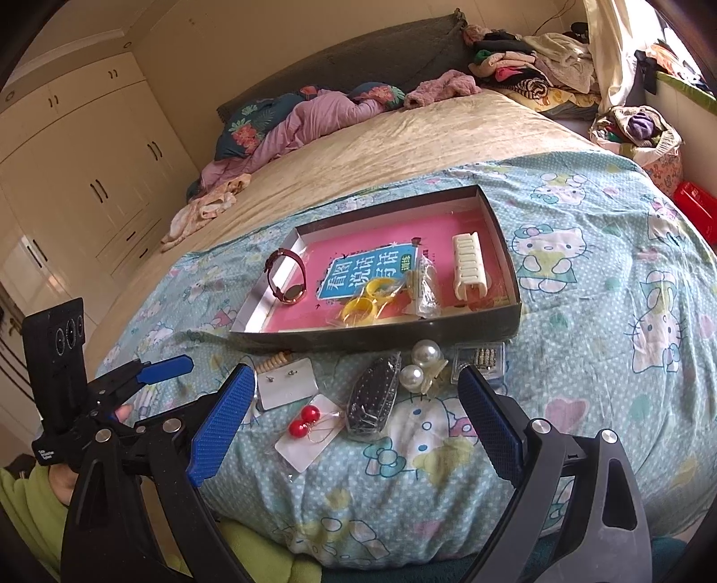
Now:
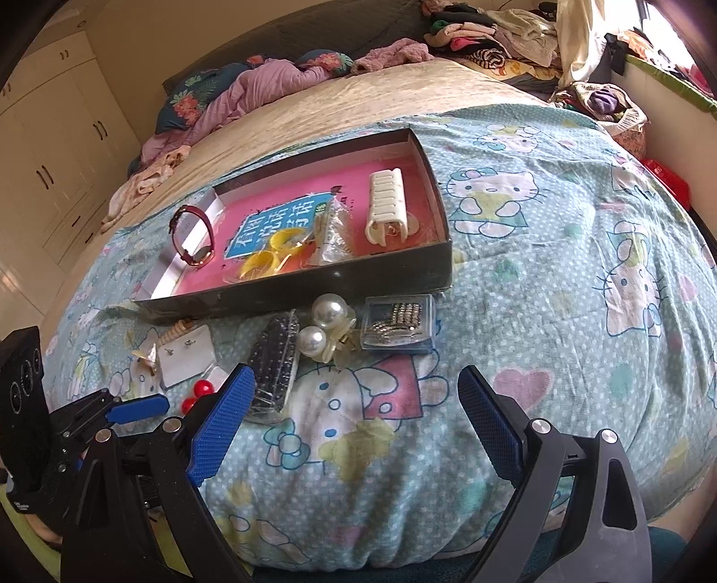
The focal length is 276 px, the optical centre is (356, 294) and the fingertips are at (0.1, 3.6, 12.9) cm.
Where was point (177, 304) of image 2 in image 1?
[276, 338]
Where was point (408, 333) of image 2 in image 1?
[486, 372]
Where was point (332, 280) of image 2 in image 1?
[427, 328]
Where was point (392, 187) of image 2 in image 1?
[473, 251]
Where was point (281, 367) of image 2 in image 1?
[386, 397]
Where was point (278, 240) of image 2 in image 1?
[372, 288]
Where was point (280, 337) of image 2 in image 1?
[386, 372]
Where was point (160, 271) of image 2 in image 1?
[252, 305]
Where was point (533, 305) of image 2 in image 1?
[577, 350]
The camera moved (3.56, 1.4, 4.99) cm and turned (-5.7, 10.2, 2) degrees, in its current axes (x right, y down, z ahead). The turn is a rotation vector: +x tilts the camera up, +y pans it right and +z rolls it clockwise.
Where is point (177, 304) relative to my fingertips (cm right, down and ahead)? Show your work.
Match in image 1: (276, 338)
Lens distortion: too large to triangulate
Depth by eye ≈ 20.4 cm
Right of the camera ≈ -15.6 cm
Down from the camera ≈ 0.9 cm
From the fingertips = (right, down, depth) - fingertips = (-15.6, 0.9, 20.4) - (0.1, 3.6, 12.9) = (-15.7, -2.7, 7.5) cm
Is that point where the fingertips would close? no
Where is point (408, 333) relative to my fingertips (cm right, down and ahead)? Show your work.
Match in image 1: (486, 372)
Lens distortion: too large to triangulate
Depth by eye ≈ 15.7 cm
Right of the camera = (x - centre x) * depth / focal length = (408 - 356) * 15.7 / 276 = 3.0 cm
Down from the camera = (y - centre y) * depth / focal length = (333 - 294) * 15.7 / 276 = 2.2 cm
From the fingertips = (right, down, depth) - fingertips = (3.0, 2.2, 15.7) - (0.1, 3.6, 12.9) = (2.9, -1.4, 2.8) cm
Is that point where the fingertips would close? no
